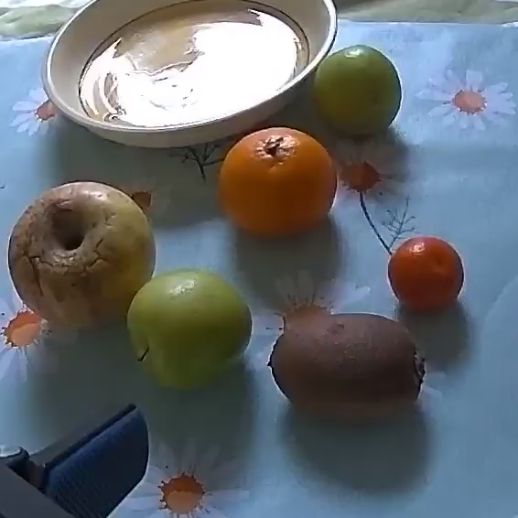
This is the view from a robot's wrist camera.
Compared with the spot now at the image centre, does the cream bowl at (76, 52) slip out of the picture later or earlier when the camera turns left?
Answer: later
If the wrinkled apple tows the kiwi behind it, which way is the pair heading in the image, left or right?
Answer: left
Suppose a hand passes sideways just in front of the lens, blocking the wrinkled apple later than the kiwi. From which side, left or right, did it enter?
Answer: right
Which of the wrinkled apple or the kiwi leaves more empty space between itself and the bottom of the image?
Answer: the wrinkled apple
